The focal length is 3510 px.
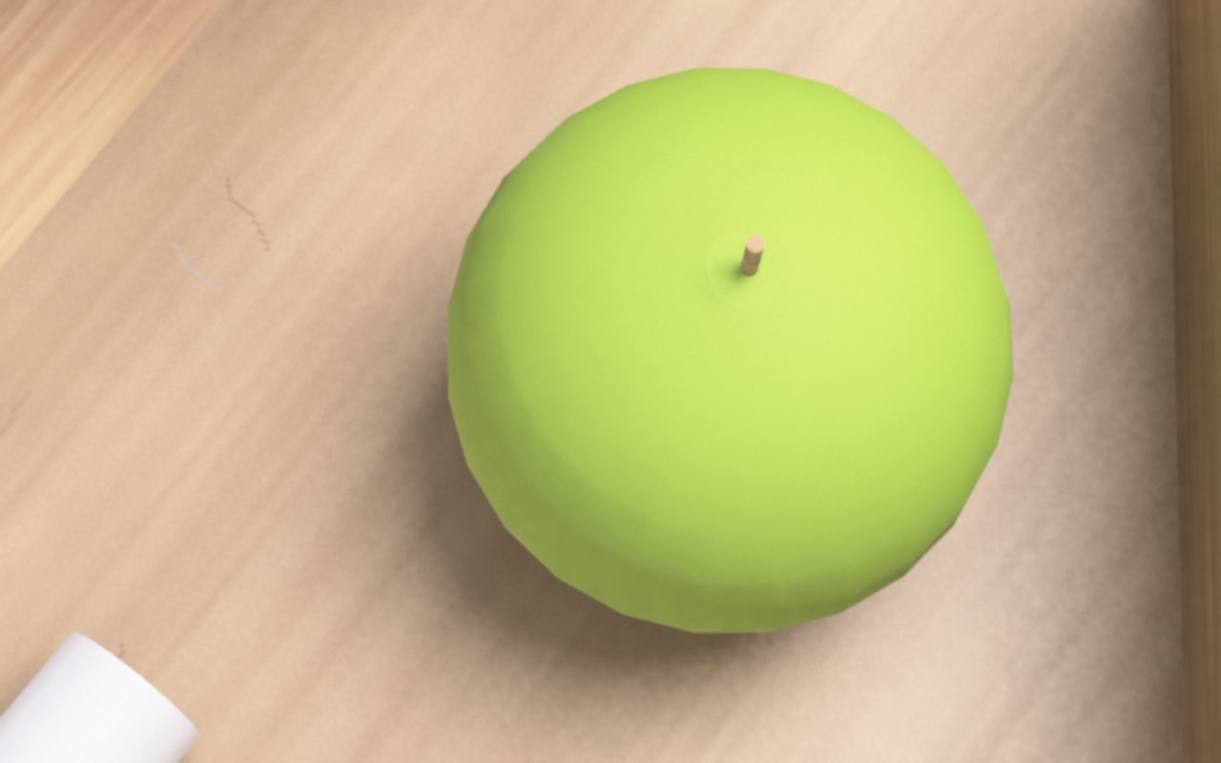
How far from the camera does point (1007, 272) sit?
562mm

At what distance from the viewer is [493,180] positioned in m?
0.563

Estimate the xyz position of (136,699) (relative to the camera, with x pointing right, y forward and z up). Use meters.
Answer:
(-0.069, 0.511, -0.046)

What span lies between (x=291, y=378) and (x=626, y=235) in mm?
89

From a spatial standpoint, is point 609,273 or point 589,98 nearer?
point 609,273

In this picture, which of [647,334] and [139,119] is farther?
[139,119]

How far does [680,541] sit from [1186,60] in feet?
0.435

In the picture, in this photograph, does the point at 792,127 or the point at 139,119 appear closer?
the point at 792,127

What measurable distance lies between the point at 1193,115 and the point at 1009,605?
3.24 inches

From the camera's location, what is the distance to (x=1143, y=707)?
1.781 feet

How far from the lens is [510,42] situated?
570mm

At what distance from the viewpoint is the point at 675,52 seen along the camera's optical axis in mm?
571

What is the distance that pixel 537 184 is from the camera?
49.7 centimetres

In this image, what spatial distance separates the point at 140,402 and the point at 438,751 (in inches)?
2.85

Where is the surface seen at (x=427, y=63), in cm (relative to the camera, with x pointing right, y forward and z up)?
(-3.0, 56.8, 5.1)

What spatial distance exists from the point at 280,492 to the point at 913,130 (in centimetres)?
11.8

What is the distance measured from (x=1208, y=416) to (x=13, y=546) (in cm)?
18.4

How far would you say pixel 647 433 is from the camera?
479mm

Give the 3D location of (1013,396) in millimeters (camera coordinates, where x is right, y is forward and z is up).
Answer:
(64, 556, -2)

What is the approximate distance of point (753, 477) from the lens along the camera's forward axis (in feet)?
1.573

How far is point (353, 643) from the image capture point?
1.773 ft
